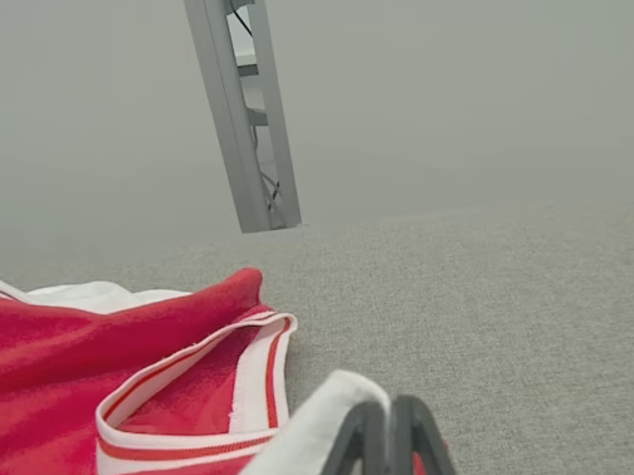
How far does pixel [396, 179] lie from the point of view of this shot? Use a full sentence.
The depth of pixel [396, 179] is 703 millimetres.

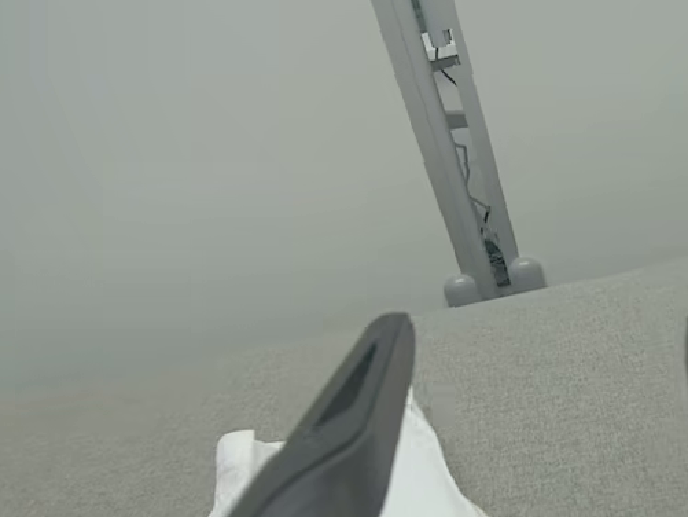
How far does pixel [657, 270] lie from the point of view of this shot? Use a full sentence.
The depth of pixel [657, 270] is 427 millimetres.

